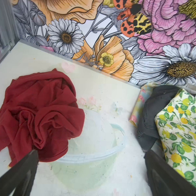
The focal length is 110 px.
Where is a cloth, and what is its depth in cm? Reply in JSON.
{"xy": [37, 115], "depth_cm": 19.8}
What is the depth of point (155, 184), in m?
0.083
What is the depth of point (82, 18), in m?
0.336
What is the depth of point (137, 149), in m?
0.350
